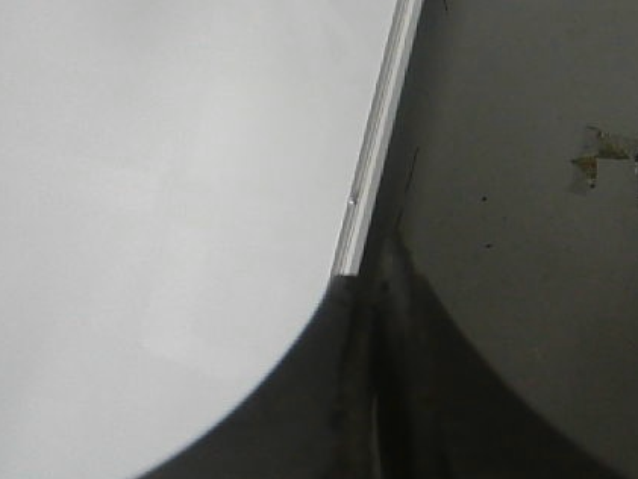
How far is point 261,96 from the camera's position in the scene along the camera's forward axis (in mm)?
393

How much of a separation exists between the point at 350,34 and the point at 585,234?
67.9cm

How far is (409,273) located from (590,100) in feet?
3.133

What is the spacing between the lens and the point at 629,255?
94.5cm

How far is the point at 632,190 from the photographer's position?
0.951 meters

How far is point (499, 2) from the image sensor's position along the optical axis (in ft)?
3.408

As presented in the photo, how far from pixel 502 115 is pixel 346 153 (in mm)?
700

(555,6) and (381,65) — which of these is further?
(555,6)

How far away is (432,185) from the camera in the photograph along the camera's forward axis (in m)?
1.043

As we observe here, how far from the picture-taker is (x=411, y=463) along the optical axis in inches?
3.55

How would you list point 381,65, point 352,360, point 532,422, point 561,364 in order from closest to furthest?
point 532,422 < point 352,360 < point 381,65 < point 561,364

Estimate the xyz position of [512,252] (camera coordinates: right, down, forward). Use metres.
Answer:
(0.262, 0.018, 0.996)

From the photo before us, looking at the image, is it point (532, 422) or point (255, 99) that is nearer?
point (532, 422)

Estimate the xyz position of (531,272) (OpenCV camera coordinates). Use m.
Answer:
(0.284, 0.044, 0.986)

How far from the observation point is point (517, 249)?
0.994 metres

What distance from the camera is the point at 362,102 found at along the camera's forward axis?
379 millimetres

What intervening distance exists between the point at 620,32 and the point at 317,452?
103.4 cm

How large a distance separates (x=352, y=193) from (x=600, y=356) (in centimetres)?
69.1

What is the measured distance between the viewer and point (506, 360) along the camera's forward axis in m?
0.985

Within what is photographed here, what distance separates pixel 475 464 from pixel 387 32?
1.090 ft

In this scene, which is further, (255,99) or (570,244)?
(570,244)

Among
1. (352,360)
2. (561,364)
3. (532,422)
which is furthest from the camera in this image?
(561,364)

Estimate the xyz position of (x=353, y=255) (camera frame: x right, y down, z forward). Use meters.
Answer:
(0.017, 0.008, 0.364)
